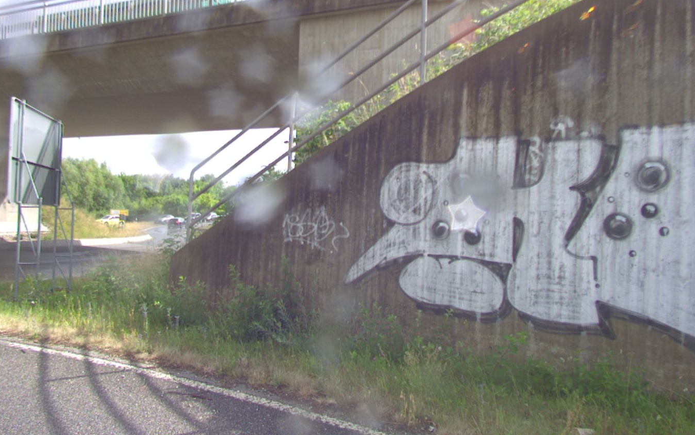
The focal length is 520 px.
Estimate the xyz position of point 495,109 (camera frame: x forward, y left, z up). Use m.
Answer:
(5.63, -1.55, 1.11)

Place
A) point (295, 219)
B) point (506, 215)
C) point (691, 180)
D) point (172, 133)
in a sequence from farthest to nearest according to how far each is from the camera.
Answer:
point (172, 133), point (295, 219), point (506, 215), point (691, 180)

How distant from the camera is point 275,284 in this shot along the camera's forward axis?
6.96 m

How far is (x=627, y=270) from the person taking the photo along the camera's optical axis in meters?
4.90

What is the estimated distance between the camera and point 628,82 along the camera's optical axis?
16.3 feet

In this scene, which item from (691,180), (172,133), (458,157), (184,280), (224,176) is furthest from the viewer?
(172,133)

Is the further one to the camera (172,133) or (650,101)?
(172,133)

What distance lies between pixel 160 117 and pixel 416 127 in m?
15.7

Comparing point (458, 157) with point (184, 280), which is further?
point (184, 280)

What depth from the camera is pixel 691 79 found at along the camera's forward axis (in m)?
4.70

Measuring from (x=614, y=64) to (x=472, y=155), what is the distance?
1.51 meters

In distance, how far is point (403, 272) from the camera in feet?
20.0

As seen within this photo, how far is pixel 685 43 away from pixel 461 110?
2003 mm

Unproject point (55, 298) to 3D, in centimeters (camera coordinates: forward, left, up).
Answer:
(885, 528, -143)

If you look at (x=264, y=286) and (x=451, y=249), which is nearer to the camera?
(x=451, y=249)

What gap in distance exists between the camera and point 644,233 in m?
4.83

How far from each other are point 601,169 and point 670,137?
0.57 m

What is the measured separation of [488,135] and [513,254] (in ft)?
4.07

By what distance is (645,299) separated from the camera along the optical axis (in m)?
4.82

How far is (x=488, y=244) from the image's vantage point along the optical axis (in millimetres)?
5629

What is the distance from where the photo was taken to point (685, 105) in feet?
15.5

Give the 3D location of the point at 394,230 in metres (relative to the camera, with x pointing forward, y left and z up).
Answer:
(6.19, -0.54, -0.15)

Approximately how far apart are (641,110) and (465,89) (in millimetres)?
1676
